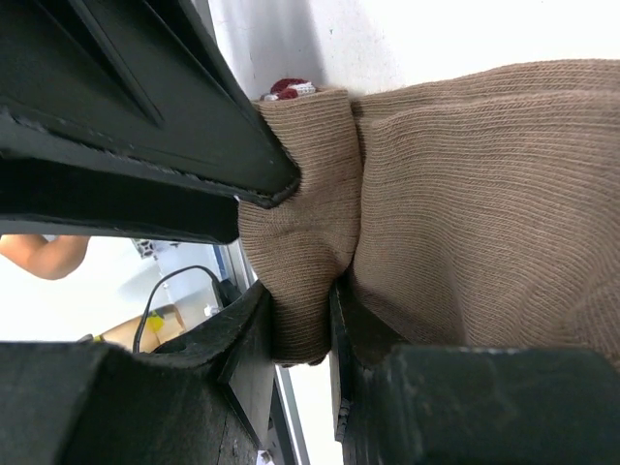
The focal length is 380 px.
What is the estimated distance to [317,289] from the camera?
0.117m

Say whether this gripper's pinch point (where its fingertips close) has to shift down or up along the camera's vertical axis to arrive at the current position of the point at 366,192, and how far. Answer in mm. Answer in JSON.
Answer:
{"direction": "up", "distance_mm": 30}

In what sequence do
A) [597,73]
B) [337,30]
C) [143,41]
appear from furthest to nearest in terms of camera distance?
[337,30] > [143,41] > [597,73]

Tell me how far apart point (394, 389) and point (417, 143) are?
2.73 inches

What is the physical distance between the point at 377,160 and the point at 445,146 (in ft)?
0.075

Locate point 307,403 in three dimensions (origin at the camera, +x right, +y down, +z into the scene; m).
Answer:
(-0.007, 0.117, 0.256)

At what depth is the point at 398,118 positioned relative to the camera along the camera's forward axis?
9.3cm

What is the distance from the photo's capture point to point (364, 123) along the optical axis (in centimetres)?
10.5

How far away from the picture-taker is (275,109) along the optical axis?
99mm

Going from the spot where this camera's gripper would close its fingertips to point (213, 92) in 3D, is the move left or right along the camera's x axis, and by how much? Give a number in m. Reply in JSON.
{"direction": "left", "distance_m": 0.020}

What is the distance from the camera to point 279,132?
3.98 inches

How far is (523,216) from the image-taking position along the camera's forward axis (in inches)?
2.93

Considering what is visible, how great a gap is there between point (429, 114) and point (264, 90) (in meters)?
0.093

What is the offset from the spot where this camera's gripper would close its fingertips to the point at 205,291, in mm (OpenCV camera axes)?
(-116, 47, 262)

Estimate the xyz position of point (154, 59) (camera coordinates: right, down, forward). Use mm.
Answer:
(-38, -39, 87)

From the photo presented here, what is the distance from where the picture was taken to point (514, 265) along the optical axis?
78mm

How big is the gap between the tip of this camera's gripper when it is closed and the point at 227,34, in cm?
11.4

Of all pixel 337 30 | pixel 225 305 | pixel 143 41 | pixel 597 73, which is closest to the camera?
pixel 597 73

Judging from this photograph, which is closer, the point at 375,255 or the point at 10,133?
the point at 10,133

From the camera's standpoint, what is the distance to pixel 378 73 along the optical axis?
0.103m

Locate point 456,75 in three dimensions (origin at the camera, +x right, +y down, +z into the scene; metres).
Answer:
(0.031, -0.034, 0.084)

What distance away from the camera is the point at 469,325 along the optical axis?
0.093 m

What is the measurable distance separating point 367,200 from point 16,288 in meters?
1.103

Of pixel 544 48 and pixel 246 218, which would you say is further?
pixel 246 218

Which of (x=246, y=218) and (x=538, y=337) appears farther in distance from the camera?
(x=246, y=218)

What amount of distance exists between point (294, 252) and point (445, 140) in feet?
0.177

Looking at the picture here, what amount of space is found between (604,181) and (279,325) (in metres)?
0.089
